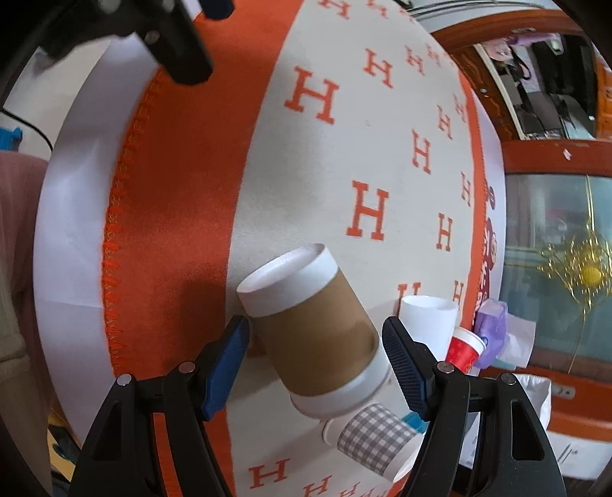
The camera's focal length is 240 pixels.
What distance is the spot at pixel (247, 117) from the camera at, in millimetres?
128 millimetres
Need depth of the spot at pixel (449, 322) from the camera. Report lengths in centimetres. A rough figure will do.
18 centimetres
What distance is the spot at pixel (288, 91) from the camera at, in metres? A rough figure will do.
0.14 metres
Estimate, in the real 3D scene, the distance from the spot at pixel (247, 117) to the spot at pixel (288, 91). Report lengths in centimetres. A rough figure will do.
4 centimetres
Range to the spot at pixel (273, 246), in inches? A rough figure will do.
6 inches
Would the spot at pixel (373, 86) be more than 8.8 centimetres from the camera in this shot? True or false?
true
